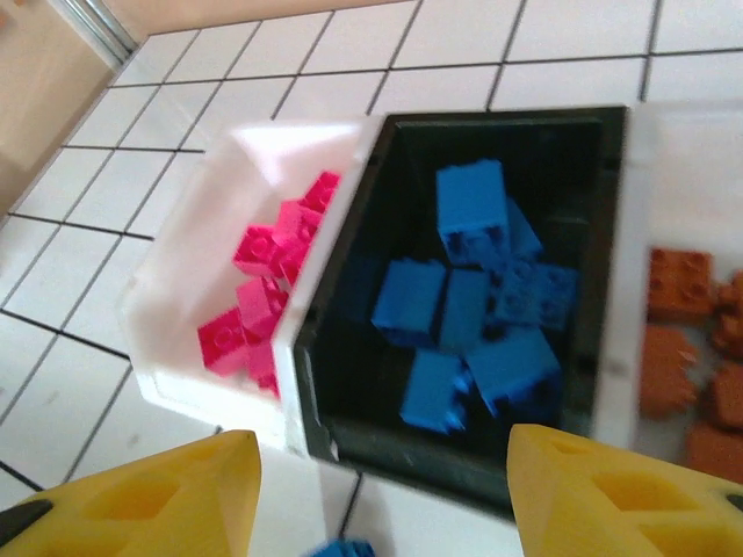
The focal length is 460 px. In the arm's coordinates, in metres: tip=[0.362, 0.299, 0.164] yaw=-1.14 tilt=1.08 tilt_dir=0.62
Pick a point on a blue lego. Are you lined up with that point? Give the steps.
Blue lego: pixel (439, 383)
Where the gripper would land if it went straight down: (488, 525)
Gap right in the image ~ -0.006 m
Gap up in the image ~ 0.051 m
Image right, in the arm's axes = (cos(yaw), sin(yaw)) = (cos(-1.14), sin(-1.14)) = (0.418, -0.909)
Image up, in the arm's axes = (-sin(yaw), cos(yaw)) = (0.909, 0.418)
Move = gap right * image right + gap up * image up = -0.006 * (0.418, -0.909) + 0.051 * (0.909, 0.418) = (0.044, 0.027) m
New position = tip + move = (0.362, 0.299) + (0.044, 0.027) = (0.406, 0.326) m
Length of the move = sqrt(0.044**2 + 0.027**2) = 0.052 m
Lined up (within 0.02 m)? 0.052 >= 0.02, so no
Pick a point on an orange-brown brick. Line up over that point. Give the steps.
Orange-brown brick: pixel (679, 284)
Where the gripper would land if it went straight down: (488, 525)
Gap right in the image ~ 0.105 m
Gap up in the image ~ 0.092 m
Image right, in the arm's axes = (cos(yaw), sin(yaw)) = (cos(-1.14), sin(-1.14)) = (0.418, -0.909)
Image up, in the arm's axes = (-sin(yaw), cos(yaw)) = (0.909, 0.418)
Move = gap right * image right + gap up * image up = 0.105 * (0.418, -0.909) + 0.092 * (0.909, 0.418) = (0.128, -0.057) m
New position = tip + move = (0.362, 0.299) + (0.128, -0.057) = (0.490, 0.242) m
Length of the move = sqrt(0.128**2 + (-0.057)**2) = 0.140 m
Lined up before moving (within 0.02 m)? 0.140 >= 0.02, so no
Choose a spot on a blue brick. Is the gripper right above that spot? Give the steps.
Blue brick: pixel (468, 287)
Where the gripper would land if it went straight down: (488, 525)
Gap right in the image ~ 0.011 m, after correcting for the viewing angle (in raw pixels, the point is left of the landing spot)
Gap up in the image ~ 0.104 m
Image right, in the arm's axes = (cos(yaw), sin(yaw)) = (cos(-1.14), sin(-1.14)) = (0.418, -0.909)
Image up, in the arm's axes = (-sin(yaw), cos(yaw)) = (0.909, 0.418)
Move = gap right * image right + gap up * image up = 0.011 * (0.418, -0.909) + 0.104 * (0.909, 0.418) = (0.099, 0.033) m
New position = tip + move = (0.362, 0.299) + (0.099, 0.033) = (0.461, 0.332) m
Length of the move = sqrt(0.099**2 + 0.033**2) = 0.104 m
Lined up (within 0.02 m)? 0.104 >= 0.02, so no
